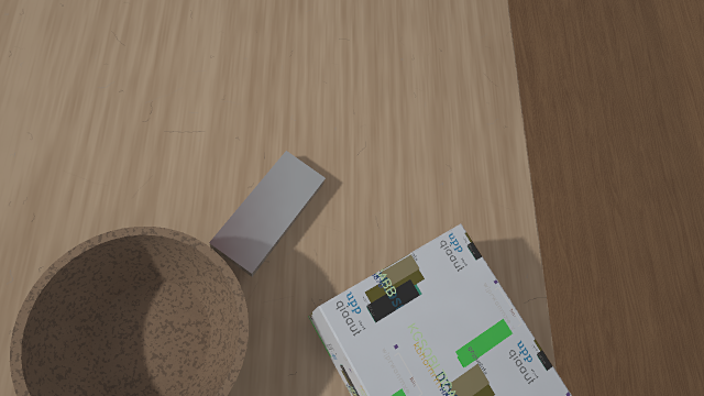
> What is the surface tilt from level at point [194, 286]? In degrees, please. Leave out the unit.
52
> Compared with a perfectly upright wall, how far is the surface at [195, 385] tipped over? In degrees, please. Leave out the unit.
36
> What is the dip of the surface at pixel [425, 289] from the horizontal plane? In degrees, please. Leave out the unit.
0
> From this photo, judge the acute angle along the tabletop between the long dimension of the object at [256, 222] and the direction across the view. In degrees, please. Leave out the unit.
56
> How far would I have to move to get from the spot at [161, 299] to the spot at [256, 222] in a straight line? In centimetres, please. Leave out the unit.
6
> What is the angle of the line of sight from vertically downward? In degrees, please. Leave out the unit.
22
